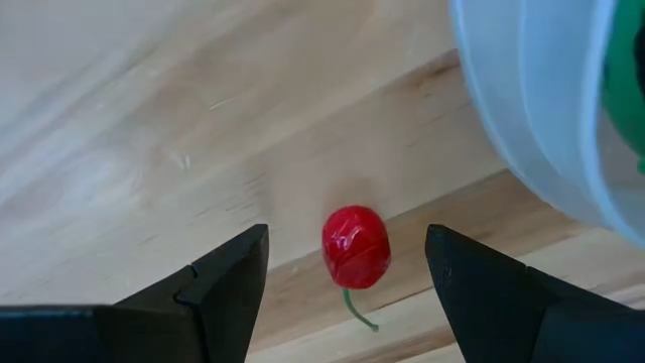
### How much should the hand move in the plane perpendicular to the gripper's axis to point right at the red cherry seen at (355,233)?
Left: 1 mm / up: 8 mm

